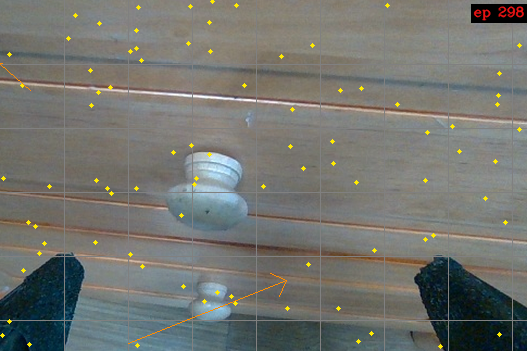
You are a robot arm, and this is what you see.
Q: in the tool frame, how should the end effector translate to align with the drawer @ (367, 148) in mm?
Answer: right 37 millimeters, up 15 millimeters
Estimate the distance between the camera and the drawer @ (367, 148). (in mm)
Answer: 119 millimeters
